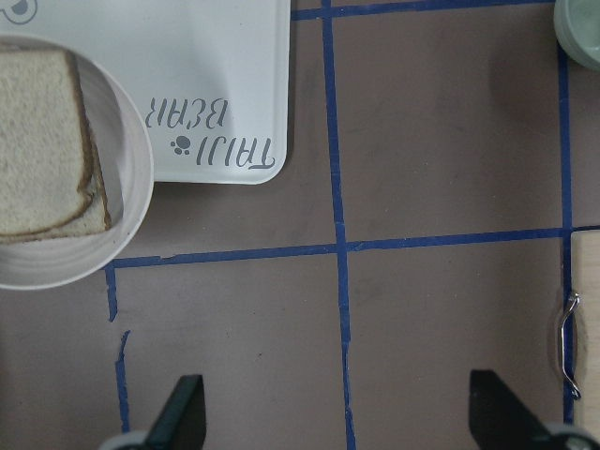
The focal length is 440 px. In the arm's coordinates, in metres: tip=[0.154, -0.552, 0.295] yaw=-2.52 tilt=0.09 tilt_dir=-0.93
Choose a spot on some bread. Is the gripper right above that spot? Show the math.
Bread: pixel (52, 197)
Spot straight below the gripper: (315, 272)
Gap right in the image ≈ -0.197 m
Gap up in the image ≈ 0.078 m
Image right, in the arm's axes = (cos(yaw), sin(yaw)) = (cos(-2.52), sin(-2.52)) = (-0.813, -0.582)
Image up, in the arm's axes = (-sin(yaw), cos(yaw)) = (0.582, -0.813)
Move = gap right · image right + gap up · image up = -0.197 · (-0.813, -0.582) + 0.078 · (0.582, -0.813) = (0.206, 0.051) m
Target = tip + move = (0.154, -0.552) + (0.206, 0.051) = (0.360, -0.501) m
Length of the move = √(0.206² + 0.051²) = 0.212 m
Lined up (within 0.02 m)? 0.212 ≥ 0.02, so no
